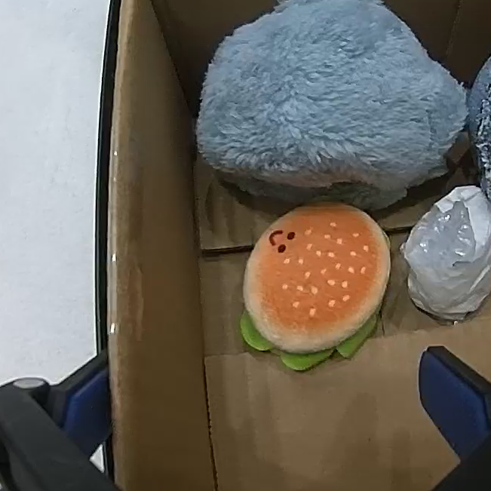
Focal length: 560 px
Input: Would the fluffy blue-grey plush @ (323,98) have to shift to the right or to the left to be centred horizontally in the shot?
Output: left
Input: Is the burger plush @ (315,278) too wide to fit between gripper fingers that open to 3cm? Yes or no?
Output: yes
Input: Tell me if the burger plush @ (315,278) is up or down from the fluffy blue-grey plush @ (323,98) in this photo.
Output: down
